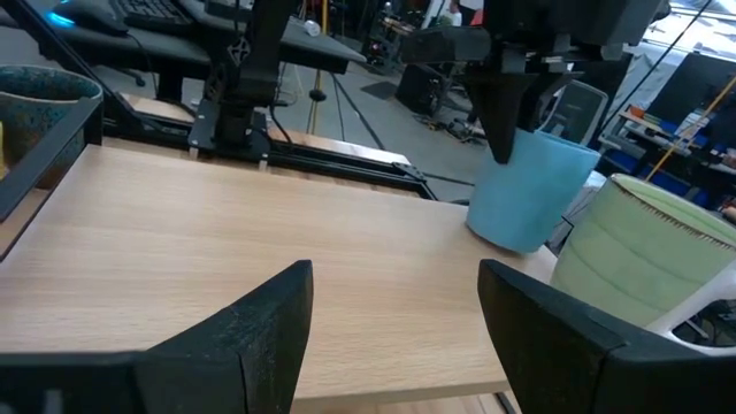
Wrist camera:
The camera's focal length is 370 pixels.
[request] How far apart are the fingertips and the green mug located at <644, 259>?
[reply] Around 19.4 cm to the green mug located at <644, 259>.
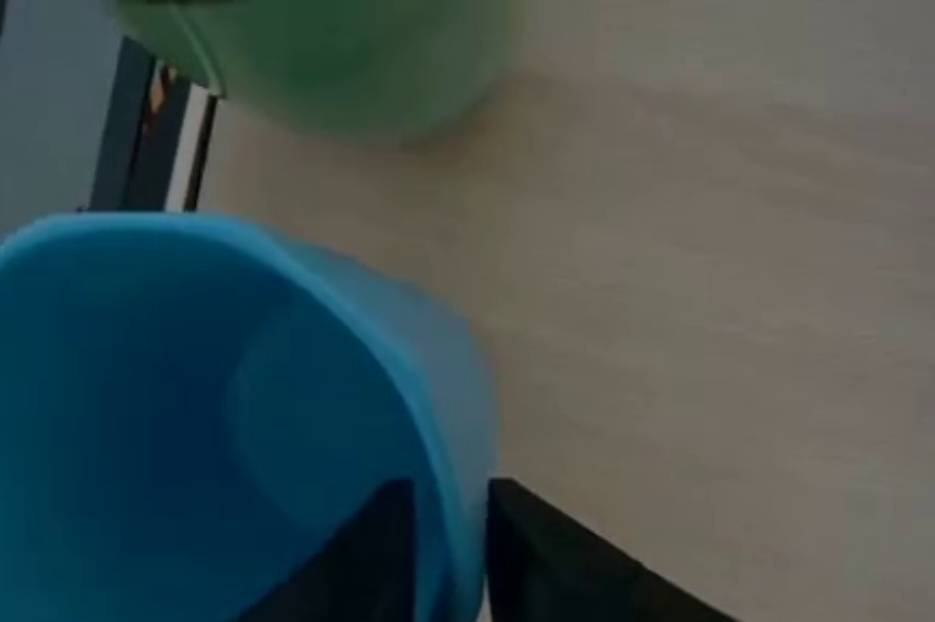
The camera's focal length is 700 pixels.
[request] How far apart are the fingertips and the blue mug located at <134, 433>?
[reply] Around 7.1 cm to the blue mug located at <134, 433>.
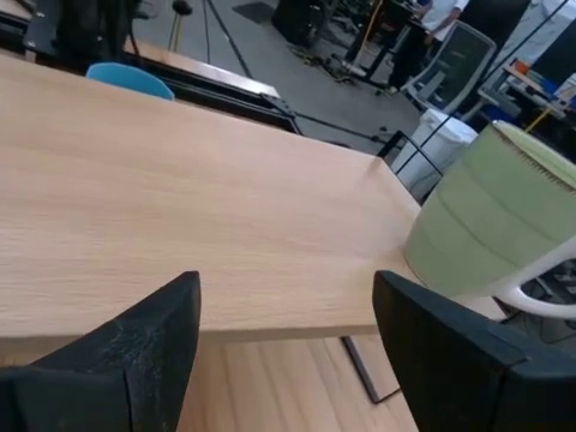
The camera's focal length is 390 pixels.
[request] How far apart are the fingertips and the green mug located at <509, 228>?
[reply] Around 17.9 cm to the green mug located at <509, 228>.
